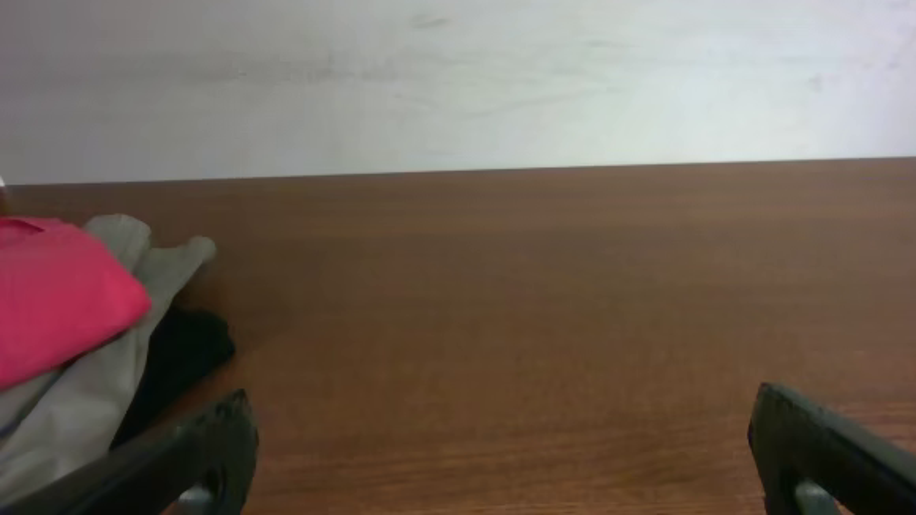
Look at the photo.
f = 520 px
* **the cloth at (65, 433) fingertip range (cm):** 26.3
